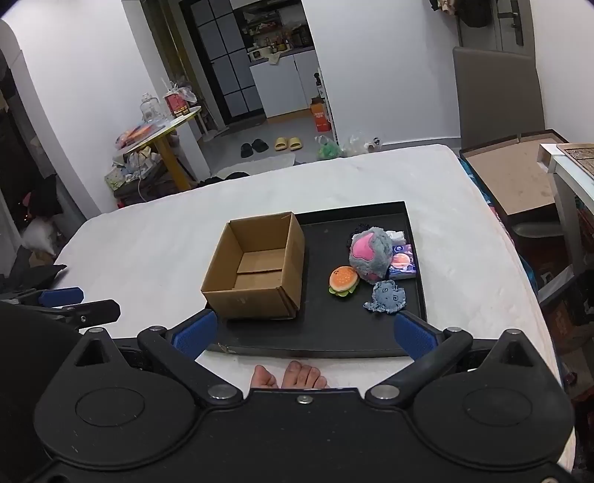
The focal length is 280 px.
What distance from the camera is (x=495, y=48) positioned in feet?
2.729

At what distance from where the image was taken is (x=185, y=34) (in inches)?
97.10

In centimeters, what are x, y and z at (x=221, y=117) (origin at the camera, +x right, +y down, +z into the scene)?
(-107.7, -165.8, 325.3)

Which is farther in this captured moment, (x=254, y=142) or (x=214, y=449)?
(x=254, y=142)

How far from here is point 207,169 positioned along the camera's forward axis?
220.2cm

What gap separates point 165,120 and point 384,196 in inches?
49.12

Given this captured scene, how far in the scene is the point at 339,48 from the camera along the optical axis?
133.7 cm

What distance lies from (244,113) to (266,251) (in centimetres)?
323.8

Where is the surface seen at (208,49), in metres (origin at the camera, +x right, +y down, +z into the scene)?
(-1.181, -2.406, 2.652)

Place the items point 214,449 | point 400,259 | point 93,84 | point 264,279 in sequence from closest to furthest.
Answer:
point 214,449 < point 400,259 < point 264,279 < point 93,84

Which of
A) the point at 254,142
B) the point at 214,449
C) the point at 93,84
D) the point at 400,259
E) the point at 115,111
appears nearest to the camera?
the point at 214,449

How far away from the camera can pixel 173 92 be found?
3.727 ft

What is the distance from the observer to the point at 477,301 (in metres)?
0.404

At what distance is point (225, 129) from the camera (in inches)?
128.70

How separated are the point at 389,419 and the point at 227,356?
19.02 inches

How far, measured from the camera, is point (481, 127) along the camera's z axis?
742 mm

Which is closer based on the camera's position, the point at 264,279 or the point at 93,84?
the point at 264,279

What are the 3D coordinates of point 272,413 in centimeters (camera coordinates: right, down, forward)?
(-0.6, 3.5, 4.9)

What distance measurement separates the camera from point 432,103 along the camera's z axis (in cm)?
149.9

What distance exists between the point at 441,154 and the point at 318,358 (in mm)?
702

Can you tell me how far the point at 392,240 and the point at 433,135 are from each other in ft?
5.037

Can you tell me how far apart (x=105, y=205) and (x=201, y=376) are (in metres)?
2.053

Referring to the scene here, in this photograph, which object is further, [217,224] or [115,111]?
[115,111]
